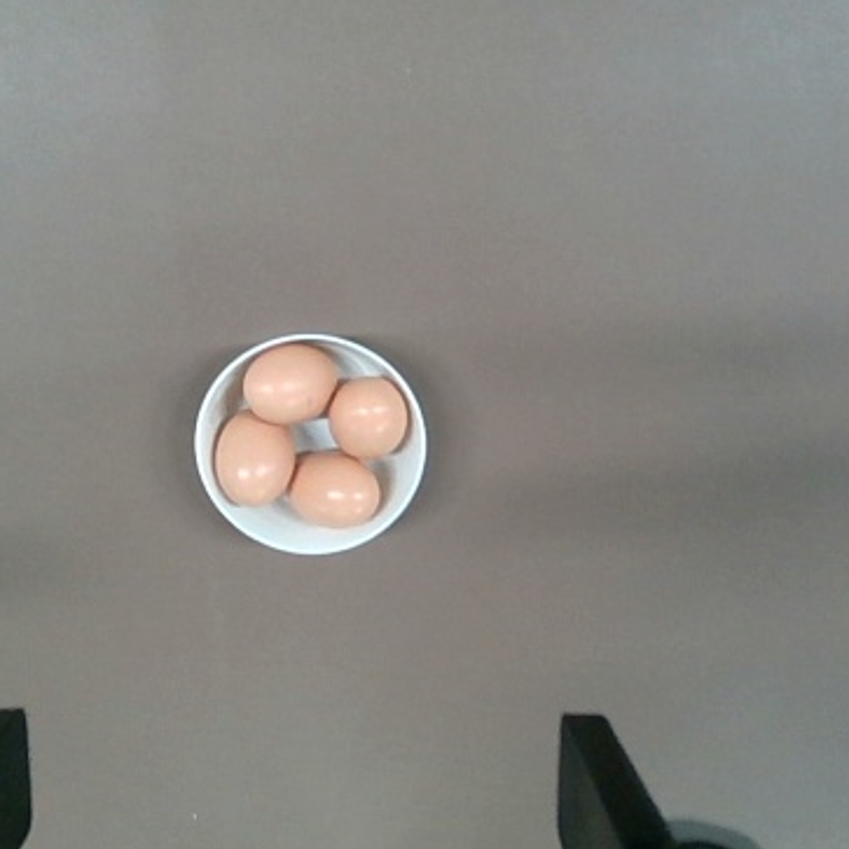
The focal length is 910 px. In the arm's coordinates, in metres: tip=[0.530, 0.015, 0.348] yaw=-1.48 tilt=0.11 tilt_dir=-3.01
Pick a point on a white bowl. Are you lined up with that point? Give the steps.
White bowl: at (274, 527)
Spot straight below the gripper: (330, 381)
Gap right in the picture ≈ -0.031 m
Gap up in the picture ≈ -0.078 m
Picture right, in the arm's axes = (cos(yaw), sin(yaw)) = (cos(-1.48), sin(-1.48)) = (0.091, -0.996)
Picture up, in the arm's axes = (-sin(yaw), cos(yaw)) = (0.996, 0.091)
Move = gap right × picture right + gap up × picture up = -0.031 × (0.091, -0.996) + (-0.078) × (0.996, 0.091) = (-0.081, 0.024) m
Target = tip + move = (0.530, 0.015) + (-0.081, 0.024) = (0.449, 0.039) m
Distance to move = √((-0.081)² + 0.024²) = 0.084 m
Lined up (within 0.02 m)? 0.084 ≥ 0.02, so no
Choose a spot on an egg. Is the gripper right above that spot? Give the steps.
Egg: at (291, 382)
Spot straight below the gripper: (330, 381)
Gap right in the picture ≈ -0.020 m
Gap up in the picture ≈ 0.002 m
Picture right, in the arm's axes = (cos(yaw), sin(yaw)) = (cos(-1.48), sin(-1.48)) = (0.091, -0.996)
Picture up, in the arm's axes = (-sin(yaw), cos(yaw)) = (0.996, 0.091)
Move = gap right × picture right + gap up × picture up = -0.020 × (0.091, -0.996) + 0.002 × (0.996, 0.091) = (0.000, 0.020) m
Target = tip + move = (0.530, 0.015) + (0.000, 0.020) = (0.530, 0.035) m
Distance to move = √(0.000² + 0.020²) = 0.02000 m
Lined up (within 0.02 m)? 0.02000 ≥ 0.02, so no
